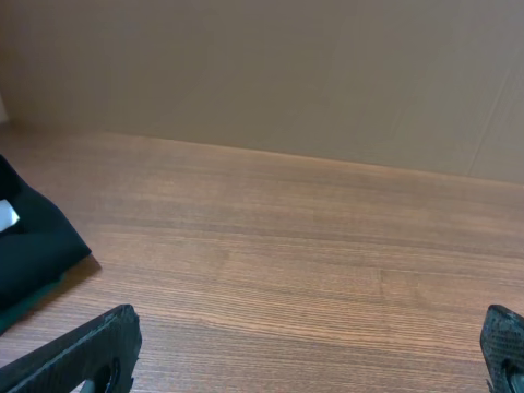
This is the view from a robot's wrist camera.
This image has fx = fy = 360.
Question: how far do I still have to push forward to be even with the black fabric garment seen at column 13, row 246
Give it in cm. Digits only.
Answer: 17.7

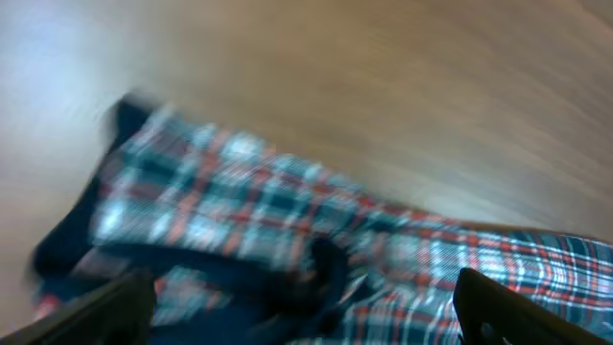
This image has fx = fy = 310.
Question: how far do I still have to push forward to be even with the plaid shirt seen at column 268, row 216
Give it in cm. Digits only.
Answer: 13.6

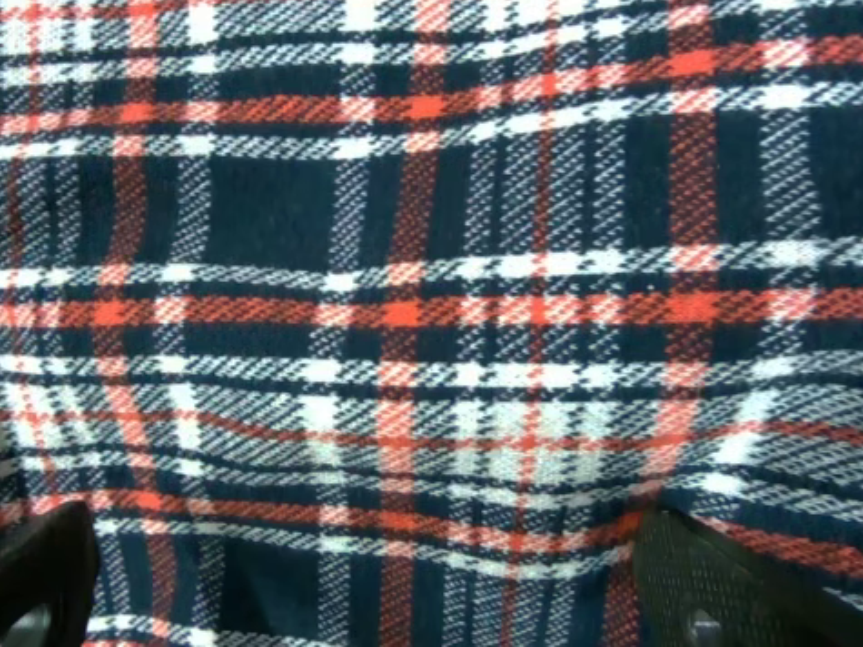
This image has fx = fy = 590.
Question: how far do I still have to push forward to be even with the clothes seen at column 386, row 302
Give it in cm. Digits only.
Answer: 0.5

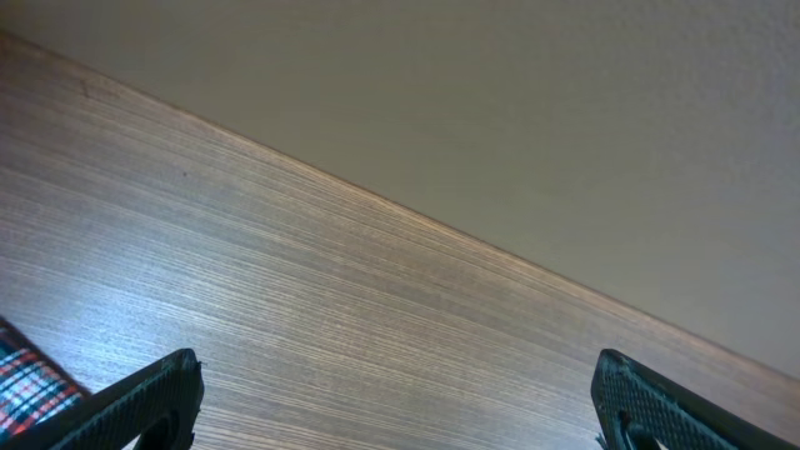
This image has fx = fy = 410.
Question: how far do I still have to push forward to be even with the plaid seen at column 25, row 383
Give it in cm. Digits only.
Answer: 13.8

